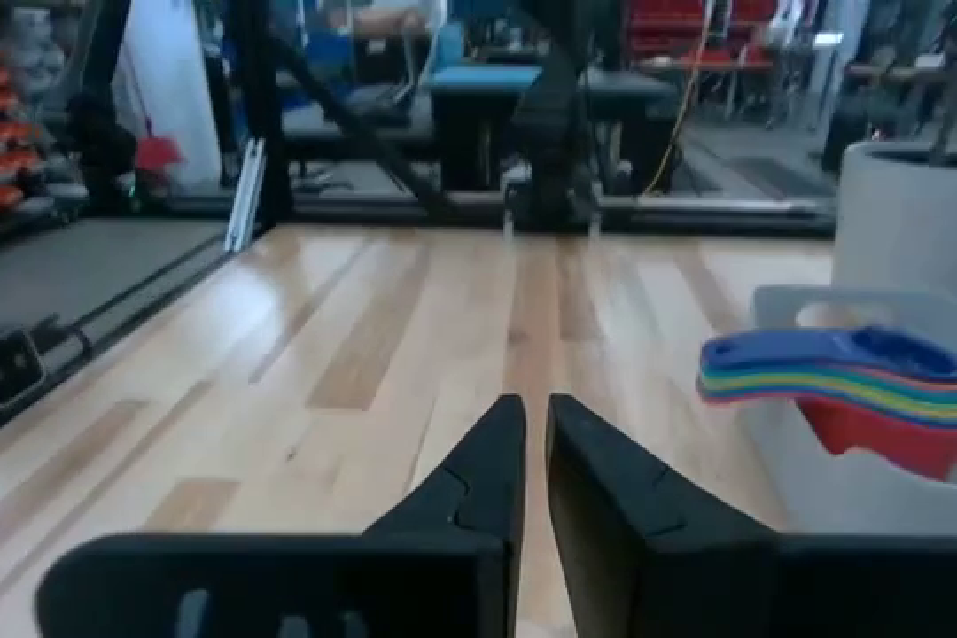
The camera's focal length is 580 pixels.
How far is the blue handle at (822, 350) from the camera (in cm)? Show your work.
Real size: about 12.8 cm
Edges: (706, 344), (956, 357)
Size in pixels = sqrt((956 - 706)^2 + (357 - 344)^2) = 250 px
Distance from the camera = focal length * real size / size in pixels = 580 * 12.8 / 250 = 29.7 cm
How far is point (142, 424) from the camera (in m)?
0.367
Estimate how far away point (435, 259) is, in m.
0.652
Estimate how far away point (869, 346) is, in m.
0.317
